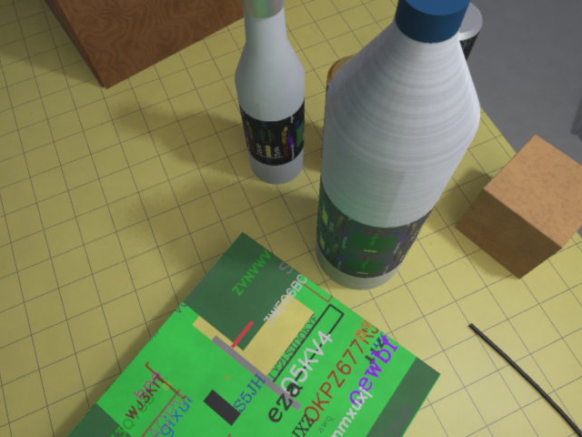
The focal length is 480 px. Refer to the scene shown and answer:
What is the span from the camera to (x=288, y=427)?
0.37 m

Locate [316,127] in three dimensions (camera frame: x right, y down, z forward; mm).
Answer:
(29, -105, 554)

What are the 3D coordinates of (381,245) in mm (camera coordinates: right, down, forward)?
(68, 20, 363)

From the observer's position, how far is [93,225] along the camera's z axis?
50.8cm

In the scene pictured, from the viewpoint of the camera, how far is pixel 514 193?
1.368ft

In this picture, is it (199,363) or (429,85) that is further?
(199,363)

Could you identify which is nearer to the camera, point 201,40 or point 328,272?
point 328,272

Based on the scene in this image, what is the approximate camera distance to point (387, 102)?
24.2 cm

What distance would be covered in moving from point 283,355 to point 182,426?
0.10 meters

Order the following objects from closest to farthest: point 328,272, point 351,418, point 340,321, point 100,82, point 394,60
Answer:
point 394,60 → point 351,418 → point 340,321 → point 328,272 → point 100,82

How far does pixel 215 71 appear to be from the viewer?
0.59m

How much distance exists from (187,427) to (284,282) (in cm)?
13.7

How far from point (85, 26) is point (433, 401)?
0.50 meters

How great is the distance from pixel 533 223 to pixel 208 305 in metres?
0.28

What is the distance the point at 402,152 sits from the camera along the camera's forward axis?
10.06 inches

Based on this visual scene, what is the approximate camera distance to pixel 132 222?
0.51 meters

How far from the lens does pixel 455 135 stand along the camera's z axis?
0.26 metres
